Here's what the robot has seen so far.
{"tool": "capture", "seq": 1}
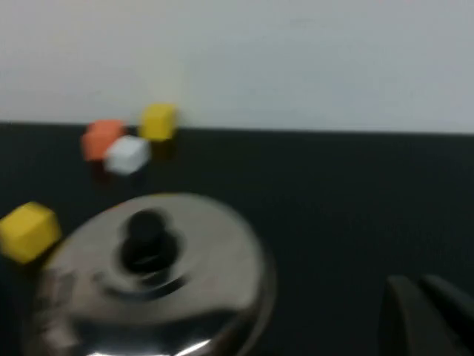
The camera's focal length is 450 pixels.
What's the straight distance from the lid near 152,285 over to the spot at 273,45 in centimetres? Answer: roughly 33.6cm
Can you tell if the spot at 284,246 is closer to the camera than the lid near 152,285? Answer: no
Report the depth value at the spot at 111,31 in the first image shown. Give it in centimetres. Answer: roughly 56.4cm
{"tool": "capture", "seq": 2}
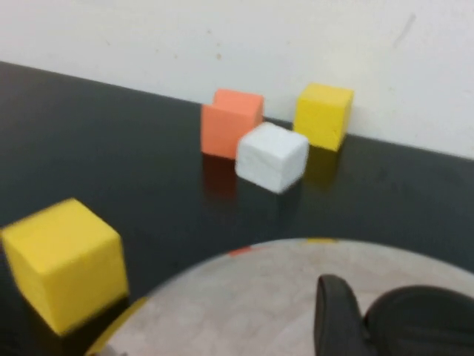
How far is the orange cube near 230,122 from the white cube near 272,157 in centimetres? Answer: roughly 4.5cm
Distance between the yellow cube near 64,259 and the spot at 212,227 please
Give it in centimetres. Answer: roughly 9.8cm
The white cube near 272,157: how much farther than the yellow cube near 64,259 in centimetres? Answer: roughly 10.6cm
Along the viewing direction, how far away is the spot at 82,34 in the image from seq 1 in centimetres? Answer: roughly 57.1cm
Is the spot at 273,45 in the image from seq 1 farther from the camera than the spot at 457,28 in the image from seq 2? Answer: yes
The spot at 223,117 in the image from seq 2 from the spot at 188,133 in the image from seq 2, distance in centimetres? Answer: roughly 5.5cm
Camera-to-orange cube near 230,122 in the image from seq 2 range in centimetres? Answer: roughly 30.8cm
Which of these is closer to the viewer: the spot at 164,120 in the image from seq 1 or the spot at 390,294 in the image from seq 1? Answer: the spot at 390,294 in the image from seq 1
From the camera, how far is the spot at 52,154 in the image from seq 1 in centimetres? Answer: roughly 55.7cm
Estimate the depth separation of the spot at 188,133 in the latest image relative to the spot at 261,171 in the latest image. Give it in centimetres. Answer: roughly 6.4cm
